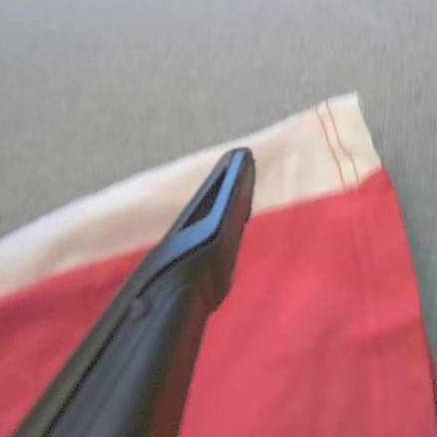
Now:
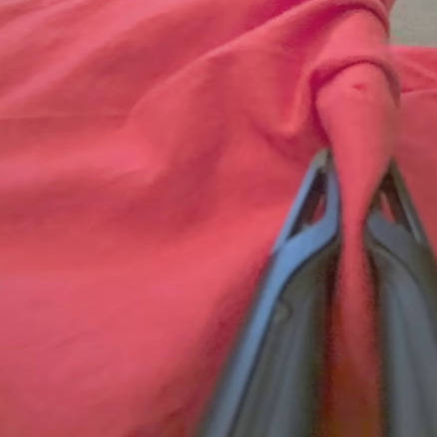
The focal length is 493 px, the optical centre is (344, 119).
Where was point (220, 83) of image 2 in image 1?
out of view
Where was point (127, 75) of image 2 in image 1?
out of view
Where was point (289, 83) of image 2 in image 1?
out of view
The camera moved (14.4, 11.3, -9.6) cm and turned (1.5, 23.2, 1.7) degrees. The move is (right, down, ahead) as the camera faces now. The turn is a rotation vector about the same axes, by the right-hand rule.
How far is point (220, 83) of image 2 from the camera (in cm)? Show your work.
Same point in image 1: out of view, so can't triangulate
Depth by eye ~ 12.6 cm
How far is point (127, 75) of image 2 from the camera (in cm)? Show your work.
Same point in image 1: out of view, so can't triangulate
Depth by eye ~ 14.0 cm
